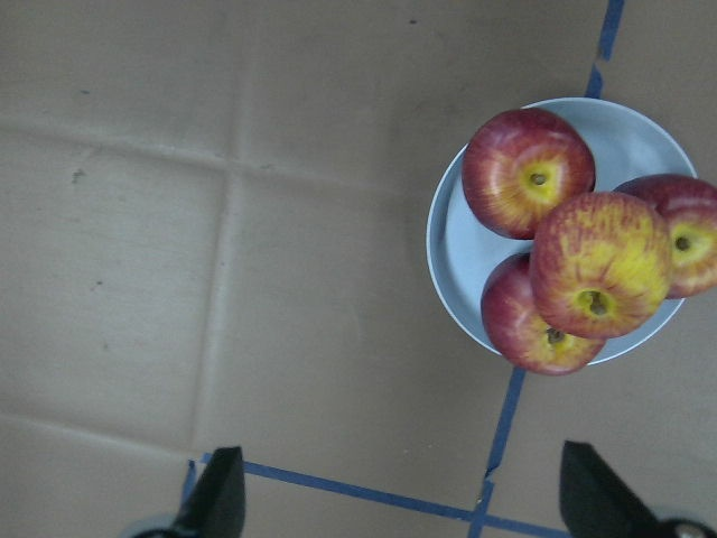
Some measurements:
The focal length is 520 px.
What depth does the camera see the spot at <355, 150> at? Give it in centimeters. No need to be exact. ~36 centimeters.
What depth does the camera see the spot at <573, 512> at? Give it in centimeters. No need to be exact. ~14 centimeters.
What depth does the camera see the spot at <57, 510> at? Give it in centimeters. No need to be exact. ~45 centimeters.
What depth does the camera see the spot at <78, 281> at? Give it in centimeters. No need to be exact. ~40 centimeters.
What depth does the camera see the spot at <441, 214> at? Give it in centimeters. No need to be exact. ~36 centimeters.
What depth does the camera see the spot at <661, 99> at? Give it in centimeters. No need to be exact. ~34 centimeters.
